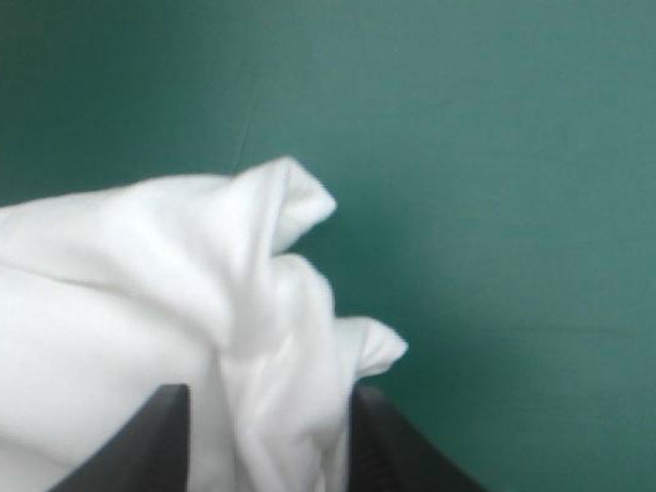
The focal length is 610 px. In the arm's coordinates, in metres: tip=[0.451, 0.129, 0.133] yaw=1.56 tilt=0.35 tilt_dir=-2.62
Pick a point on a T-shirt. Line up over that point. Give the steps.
T-shirt: at (267, 397)
Spot straight below the gripper: (266, 429)
Error right in the image ≈ 0.000 m
Error up in the image ≈ 0.007 m
Image right, in the arm's axes = (cos(yaw), sin(yaw)) = (cos(1.56), sin(1.56)) = (0.011, 1.000)
Image up, in the arm's axes = (-sin(yaw), cos(yaw)) = (-1.000, 0.011)
Move = error right * image right + error up * image up = 0.000 * (0.011, 1.000) + 0.007 * (-1.000, 0.011) = (-0.007, 0.000) m
New position = tip + move = (0.451, 0.129) + (-0.007, 0.000) = (0.444, 0.129) m
Distance to move = sqrt((-0.007)^2 + 0.000^2) = 0.007 m
Lined up before the move (within 0.02 m)? 0.007 < 0.02, so yes
